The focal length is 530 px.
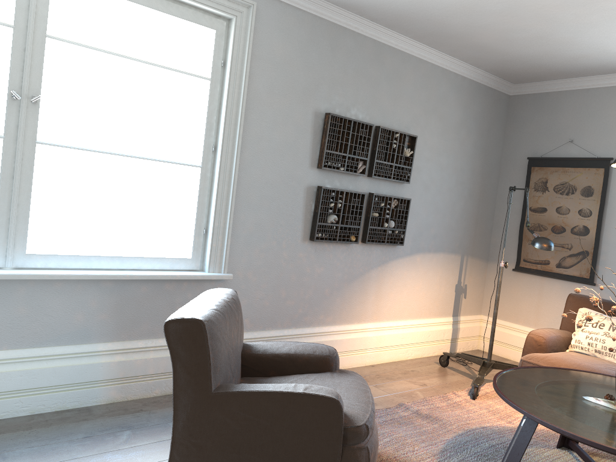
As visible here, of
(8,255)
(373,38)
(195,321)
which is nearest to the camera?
(195,321)

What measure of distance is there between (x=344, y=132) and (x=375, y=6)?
2.97 ft

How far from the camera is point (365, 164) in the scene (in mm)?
4235

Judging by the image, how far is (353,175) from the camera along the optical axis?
4.23 m

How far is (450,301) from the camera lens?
5237 mm

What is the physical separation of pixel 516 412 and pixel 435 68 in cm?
290

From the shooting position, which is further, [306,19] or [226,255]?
[306,19]

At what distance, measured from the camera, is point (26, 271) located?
280cm

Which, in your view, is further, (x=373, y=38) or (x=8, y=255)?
(x=373, y=38)

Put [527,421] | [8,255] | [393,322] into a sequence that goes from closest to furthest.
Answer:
1. [527,421]
2. [8,255]
3. [393,322]

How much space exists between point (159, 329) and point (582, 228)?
3.78 metres

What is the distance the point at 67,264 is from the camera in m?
2.98

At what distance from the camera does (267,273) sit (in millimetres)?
3811

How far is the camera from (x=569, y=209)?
4926 mm

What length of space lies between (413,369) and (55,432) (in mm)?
2879

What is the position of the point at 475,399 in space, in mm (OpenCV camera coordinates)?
(1223, 1257, 3893)

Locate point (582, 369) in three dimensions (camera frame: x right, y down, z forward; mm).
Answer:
(1836, 948, 3575)

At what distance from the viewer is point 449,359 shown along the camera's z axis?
5024 millimetres

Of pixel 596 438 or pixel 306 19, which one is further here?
pixel 306 19

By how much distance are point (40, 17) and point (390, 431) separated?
117 inches

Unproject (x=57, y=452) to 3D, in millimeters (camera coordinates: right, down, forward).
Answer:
(-1180, 1060, 2512)

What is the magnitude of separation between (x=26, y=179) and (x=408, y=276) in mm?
3177

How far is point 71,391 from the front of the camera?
9.82 ft
